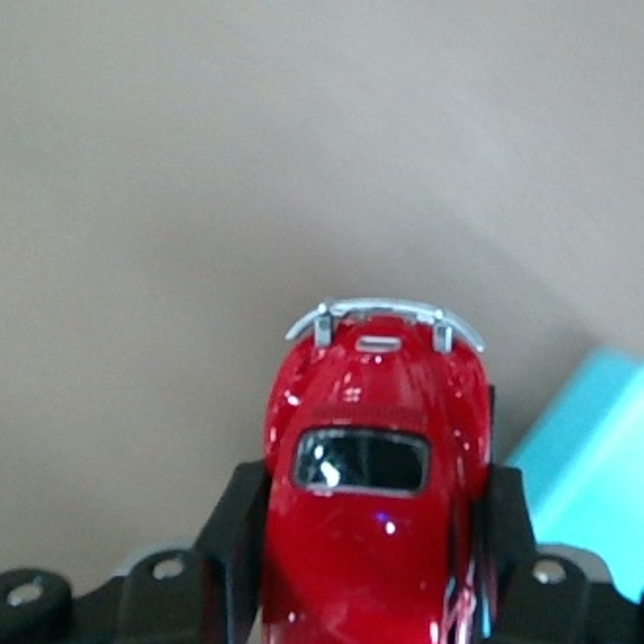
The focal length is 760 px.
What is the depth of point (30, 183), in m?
0.38
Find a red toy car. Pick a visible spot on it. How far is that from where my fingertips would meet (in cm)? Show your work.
Where the fingertips would meet: at (383, 510), depth ≈ 16.4 cm
Red toy car: at (378, 429), depth ≈ 13.2 cm
Ahead = object depth - fingertip depth = 13.2 - 16.4 = -3.2 cm
Right of the fingertips ≈ 0.1 cm
Down from the fingertips ≈ -2.6 cm
Straight-line distance = √(ahead² + right² + down²) = √((-3.2)² + 0.1² + (-2.6)²) = 4.1 cm
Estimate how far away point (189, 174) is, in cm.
38.0
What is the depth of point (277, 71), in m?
0.38
